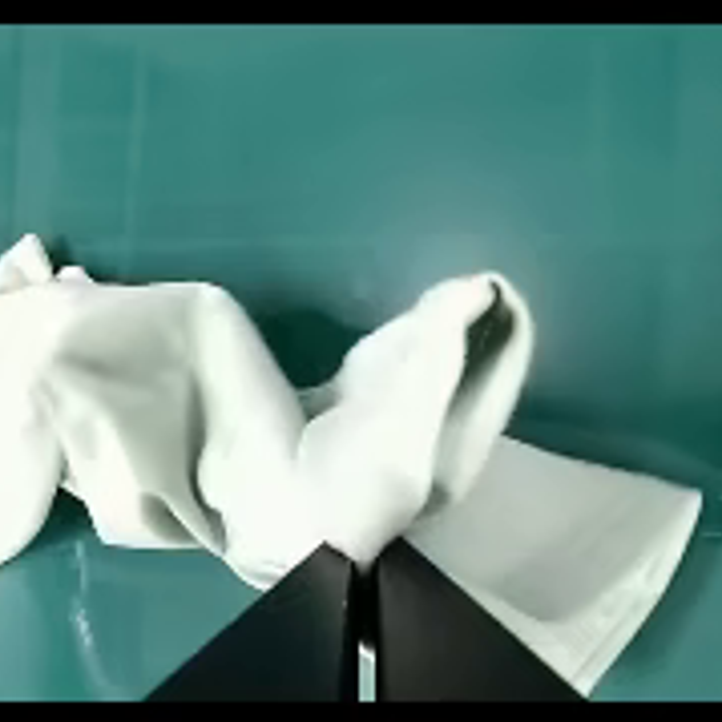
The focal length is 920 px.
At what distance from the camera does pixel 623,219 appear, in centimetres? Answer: 32 cm
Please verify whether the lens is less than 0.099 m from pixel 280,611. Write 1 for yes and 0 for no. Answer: 0
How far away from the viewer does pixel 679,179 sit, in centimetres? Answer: 32 cm
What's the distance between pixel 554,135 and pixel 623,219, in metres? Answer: 0.04 m
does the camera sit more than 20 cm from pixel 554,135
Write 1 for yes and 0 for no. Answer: 1
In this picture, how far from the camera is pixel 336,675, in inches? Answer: 4 in
